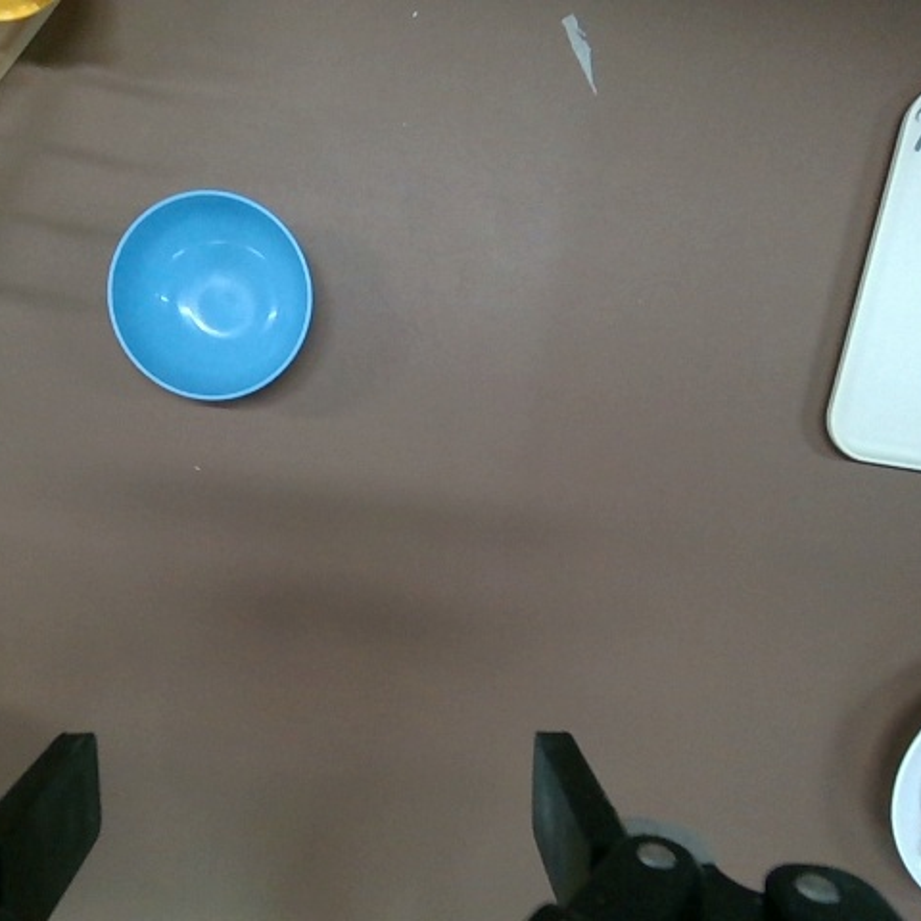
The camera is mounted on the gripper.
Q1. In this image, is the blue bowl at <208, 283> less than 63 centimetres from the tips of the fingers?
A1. yes

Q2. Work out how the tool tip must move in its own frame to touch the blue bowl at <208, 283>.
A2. 10.0 centimetres left, 16.0 centimetres up and 36.9 centimetres forward

